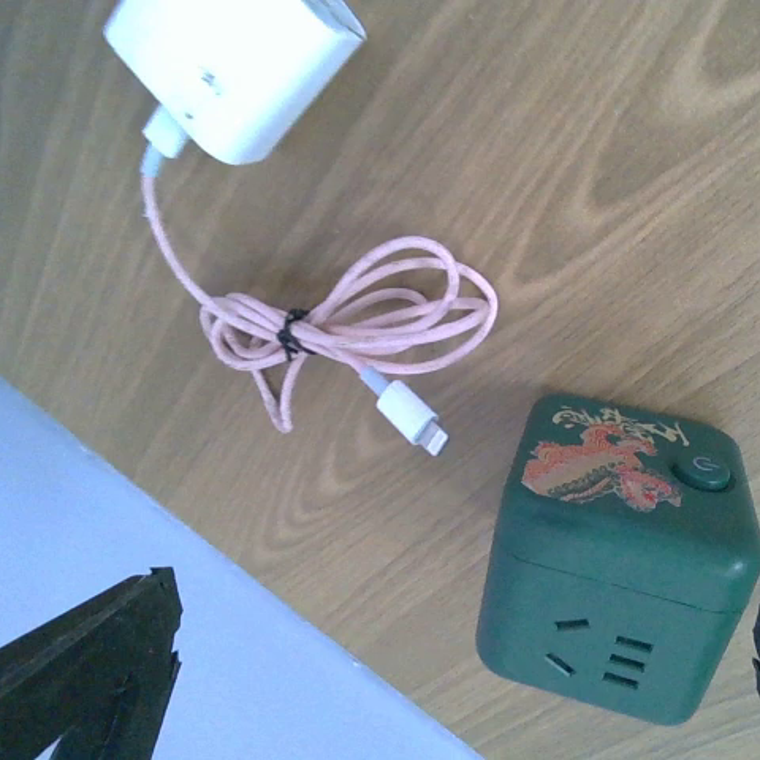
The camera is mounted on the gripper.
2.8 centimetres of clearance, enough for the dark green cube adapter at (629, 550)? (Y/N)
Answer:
N
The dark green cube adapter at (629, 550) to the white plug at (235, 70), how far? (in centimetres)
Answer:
Around 13.5 centimetres.
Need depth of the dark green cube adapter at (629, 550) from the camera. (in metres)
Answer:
I'd estimate 0.129 metres.
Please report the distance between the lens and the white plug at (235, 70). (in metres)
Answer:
0.137 metres from the camera.
